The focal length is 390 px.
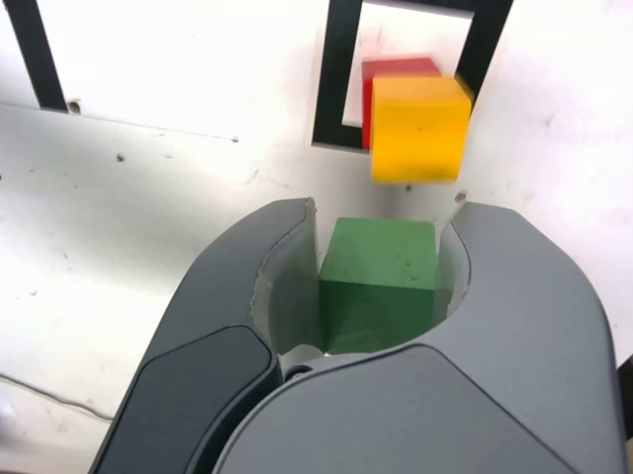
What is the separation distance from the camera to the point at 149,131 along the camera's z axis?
0.267m

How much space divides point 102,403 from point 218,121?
43.4cm

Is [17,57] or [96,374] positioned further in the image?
[96,374]

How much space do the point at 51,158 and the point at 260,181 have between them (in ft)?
0.520

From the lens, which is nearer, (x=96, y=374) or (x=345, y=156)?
(x=345, y=156)

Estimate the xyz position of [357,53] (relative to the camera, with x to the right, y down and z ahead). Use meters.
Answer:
(0.026, -0.108, 0.226)

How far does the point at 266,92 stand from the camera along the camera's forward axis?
244mm

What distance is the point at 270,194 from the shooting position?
0.288 m

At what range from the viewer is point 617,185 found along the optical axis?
0.260 meters

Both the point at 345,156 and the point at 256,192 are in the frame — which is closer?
the point at 345,156

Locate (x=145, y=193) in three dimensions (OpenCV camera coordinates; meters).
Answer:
(-0.130, -0.035, 0.298)

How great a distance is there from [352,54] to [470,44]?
2.63 inches

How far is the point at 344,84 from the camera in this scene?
237 millimetres

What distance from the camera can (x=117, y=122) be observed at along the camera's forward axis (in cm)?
26.5

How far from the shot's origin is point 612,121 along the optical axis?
236mm

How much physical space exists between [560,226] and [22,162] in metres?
0.407

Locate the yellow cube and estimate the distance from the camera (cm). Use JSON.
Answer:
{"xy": [417, 127], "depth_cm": 17.0}

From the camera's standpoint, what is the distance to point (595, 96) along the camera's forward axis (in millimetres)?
228
